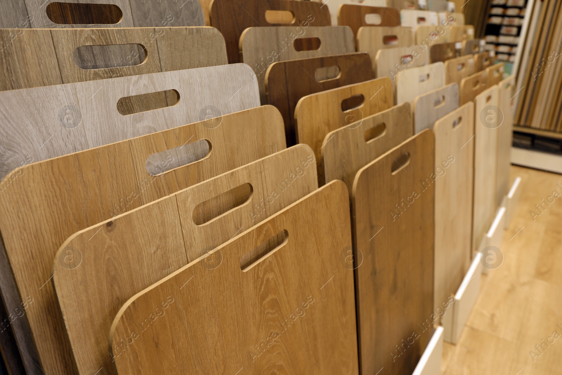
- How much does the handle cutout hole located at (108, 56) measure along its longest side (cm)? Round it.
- about 10cm
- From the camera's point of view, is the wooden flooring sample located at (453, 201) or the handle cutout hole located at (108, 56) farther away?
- the wooden flooring sample
